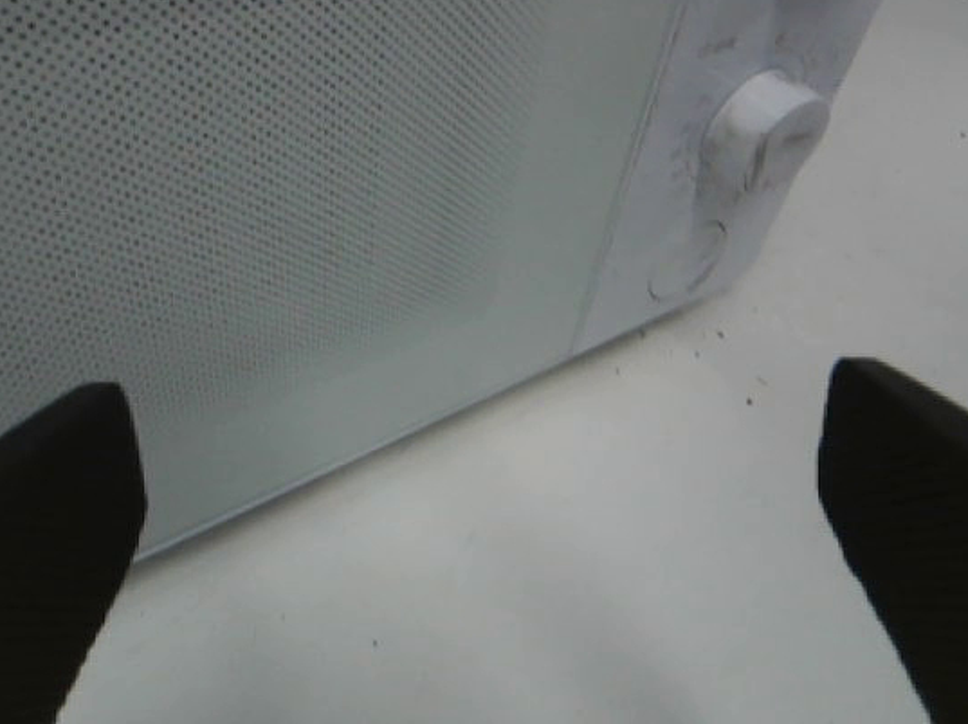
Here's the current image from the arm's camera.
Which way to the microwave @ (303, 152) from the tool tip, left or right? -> Left
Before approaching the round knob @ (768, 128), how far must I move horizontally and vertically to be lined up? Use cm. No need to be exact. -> Right: 8 centimetres and up: 1 centimetre
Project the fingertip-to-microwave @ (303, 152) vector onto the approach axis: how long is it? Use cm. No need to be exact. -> About 8 centimetres
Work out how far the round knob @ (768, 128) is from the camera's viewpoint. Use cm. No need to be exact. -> About 26 centimetres
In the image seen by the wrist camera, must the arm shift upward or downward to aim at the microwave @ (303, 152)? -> Up
